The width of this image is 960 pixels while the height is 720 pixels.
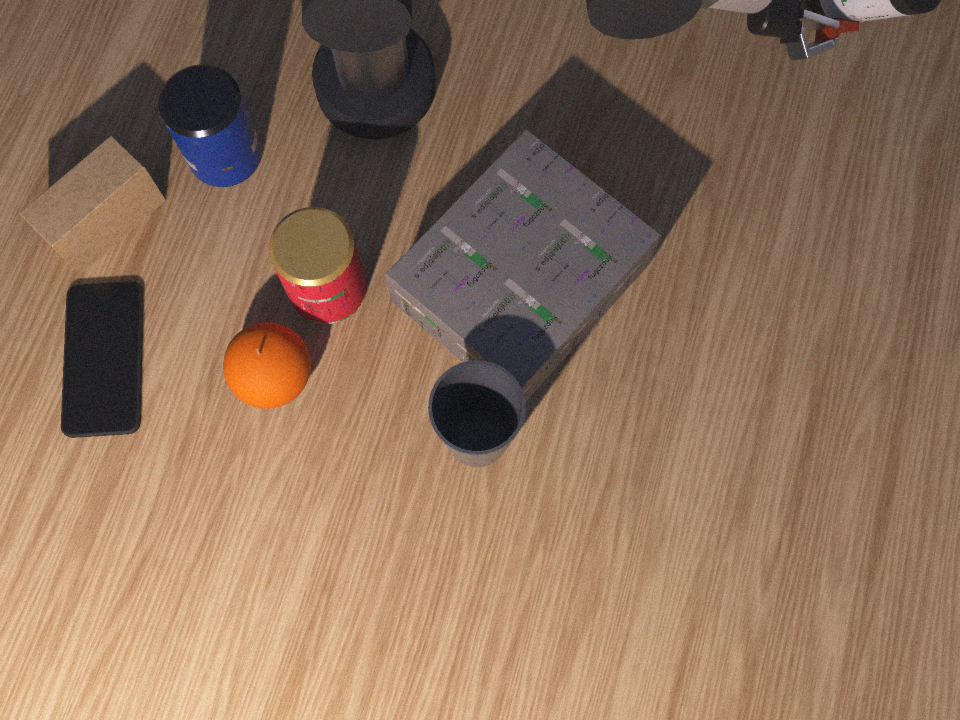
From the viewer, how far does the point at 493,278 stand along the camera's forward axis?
3.252 feet

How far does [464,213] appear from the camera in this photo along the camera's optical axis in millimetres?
1009

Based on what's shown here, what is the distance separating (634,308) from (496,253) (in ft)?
0.502

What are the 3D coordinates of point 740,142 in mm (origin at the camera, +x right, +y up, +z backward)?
(259, 216, -1110)

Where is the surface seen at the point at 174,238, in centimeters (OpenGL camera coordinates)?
(-29.6, 11.8, -108.2)

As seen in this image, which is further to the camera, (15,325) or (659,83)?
(659,83)

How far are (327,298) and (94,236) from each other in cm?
23.9

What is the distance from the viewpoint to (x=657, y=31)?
925mm

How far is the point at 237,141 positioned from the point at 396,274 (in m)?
0.199

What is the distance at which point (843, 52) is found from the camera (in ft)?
3.737

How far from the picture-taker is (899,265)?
1.072 m

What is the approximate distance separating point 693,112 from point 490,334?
1.107 ft

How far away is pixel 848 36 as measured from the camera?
1144 millimetres

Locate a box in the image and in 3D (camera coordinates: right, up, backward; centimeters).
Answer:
(522, 263), at (3.8, 8.6, -99.5)

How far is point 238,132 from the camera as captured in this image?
1.023 metres

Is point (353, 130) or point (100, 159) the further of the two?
point (353, 130)

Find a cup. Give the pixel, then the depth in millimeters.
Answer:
(477,411), 1027 millimeters

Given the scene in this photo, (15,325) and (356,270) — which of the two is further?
(15,325)

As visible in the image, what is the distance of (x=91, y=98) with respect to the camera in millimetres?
1126
